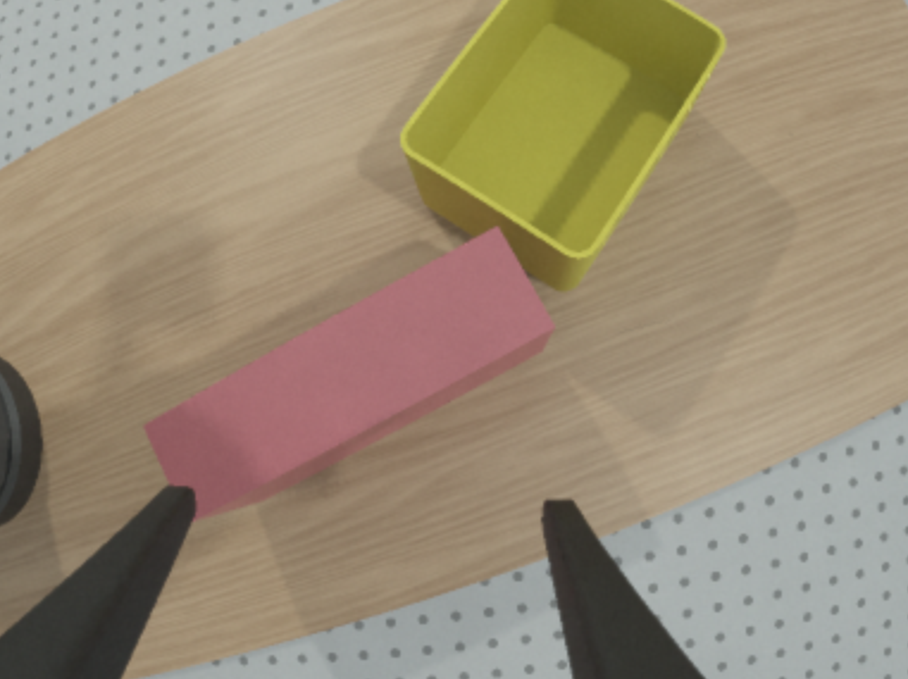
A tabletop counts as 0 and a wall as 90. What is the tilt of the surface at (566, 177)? Around 0°
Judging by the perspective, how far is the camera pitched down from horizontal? Around 82°
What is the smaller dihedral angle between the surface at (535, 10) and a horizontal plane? Around 90°
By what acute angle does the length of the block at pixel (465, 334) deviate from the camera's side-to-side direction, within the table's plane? Around 28°
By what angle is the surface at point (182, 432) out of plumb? Around 90°
